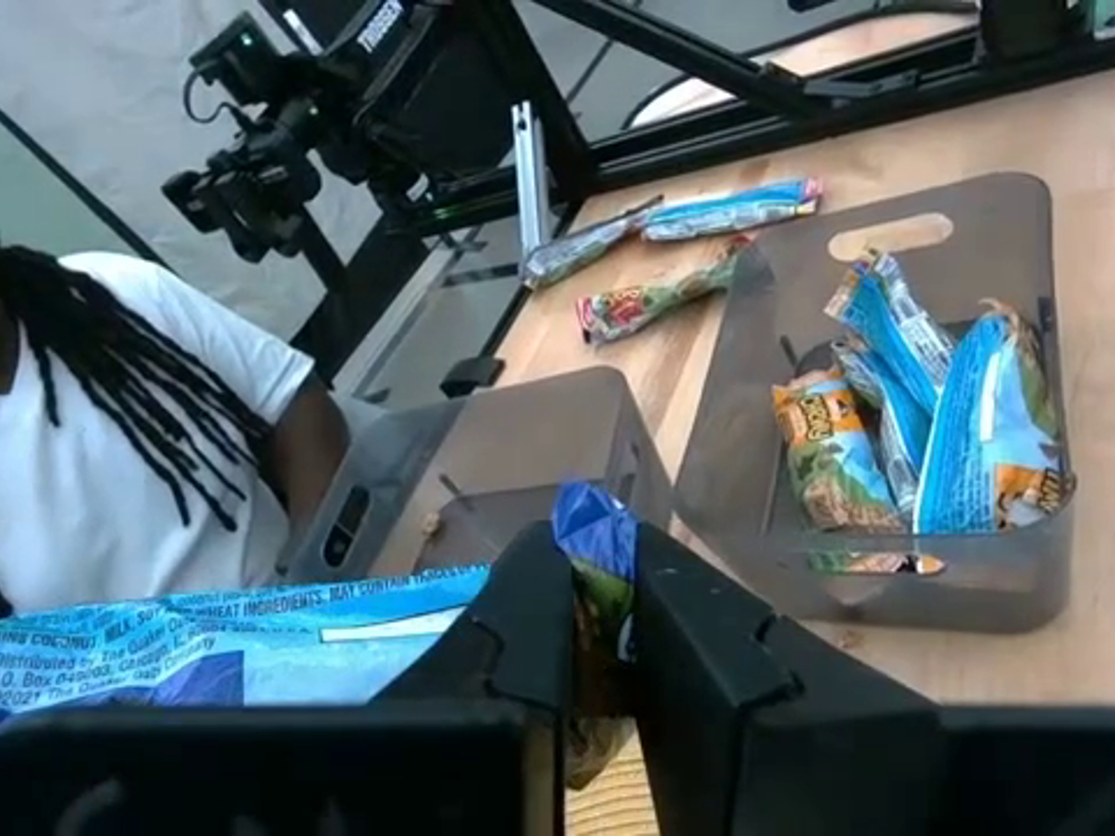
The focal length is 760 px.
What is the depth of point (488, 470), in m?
0.489
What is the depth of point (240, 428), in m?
0.642
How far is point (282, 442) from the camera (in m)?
0.664
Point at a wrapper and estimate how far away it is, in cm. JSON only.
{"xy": [786, 198], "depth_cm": 53.0}
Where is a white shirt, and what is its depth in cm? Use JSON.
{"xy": [59, 500], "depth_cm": 56.2}
